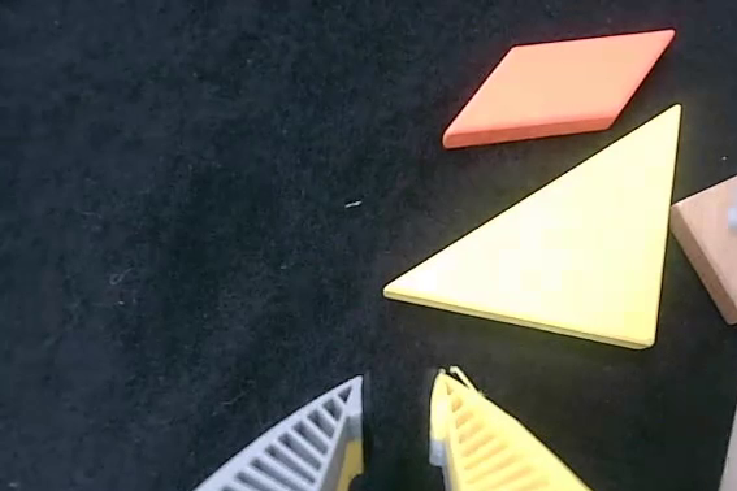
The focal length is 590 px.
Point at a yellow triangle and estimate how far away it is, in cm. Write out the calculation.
Pixel: (573, 255)
Edge pixels: (529, 196), (623, 346)
Span in the image = √((623 − 529)² + (346 − 196)²) = 177 px
True span ≈ 4.3 cm
Depth = focal length × true span / span in the image = 590 × 4.3 / 177 = 14.3 cm
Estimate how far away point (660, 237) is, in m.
0.148
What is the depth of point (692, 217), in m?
0.154
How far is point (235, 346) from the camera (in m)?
0.143
